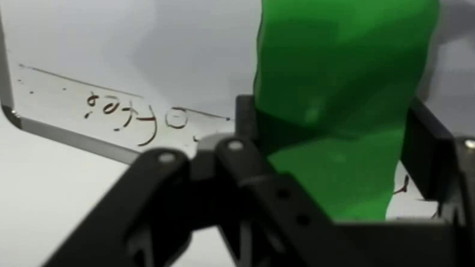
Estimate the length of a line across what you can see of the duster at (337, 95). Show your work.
Real size ≈ 5.3 cm
Opposite edges: (254, 86), (409, 103)
Size in pixels = √((409 − 254)² + (103 − 86)²) = 156 px
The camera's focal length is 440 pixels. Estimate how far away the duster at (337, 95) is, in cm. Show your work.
Distance from the camera = focal length × real size ÷ size in pixels = 440 × 5.3 ÷ 156 = 14.9 cm
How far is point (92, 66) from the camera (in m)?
0.314
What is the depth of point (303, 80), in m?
0.147
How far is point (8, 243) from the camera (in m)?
0.426
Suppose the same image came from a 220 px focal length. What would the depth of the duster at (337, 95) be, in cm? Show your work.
Distance from the camera = focal length × real size ÷ size in pixels = 220 × 5.3 ÷ 156 = 7.5 cm
